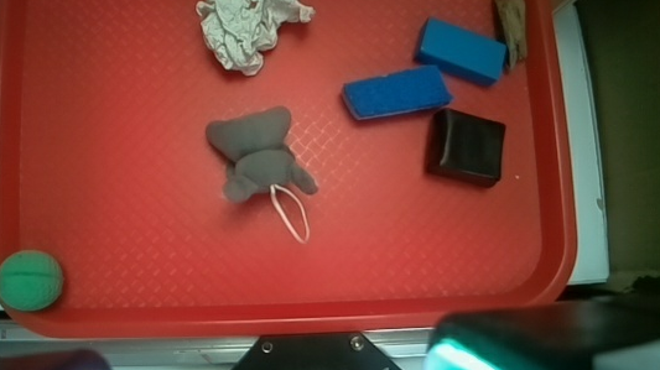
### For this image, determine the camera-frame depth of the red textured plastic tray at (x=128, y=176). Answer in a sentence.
The camera sees the red textured plastic tray at (x=128, y=176) at a depth of 27.6 centimeters.

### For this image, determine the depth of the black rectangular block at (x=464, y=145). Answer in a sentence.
The camera sees the black rectangular block at (x=464, y=145) at a depth of 26.3 centimeters.

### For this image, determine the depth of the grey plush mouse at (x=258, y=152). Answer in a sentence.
The camera sees the grey plush mouse at (x=258, y=152) at a depth of 25.3 centimeters.

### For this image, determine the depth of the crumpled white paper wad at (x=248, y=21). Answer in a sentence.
The camera sees the crumpled white paper wad at (x=248, y=21) at a depth of 27.5 centimeters.

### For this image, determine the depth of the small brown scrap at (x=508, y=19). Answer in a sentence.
The camera sees the small brown scrap at (x=508, y=19) at a depth of 27.8 centimeters.

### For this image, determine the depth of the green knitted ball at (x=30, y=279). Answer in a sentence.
The camera sees the green knitted ball at (x=30, y=279) at a depth of 24.9 centimeters.

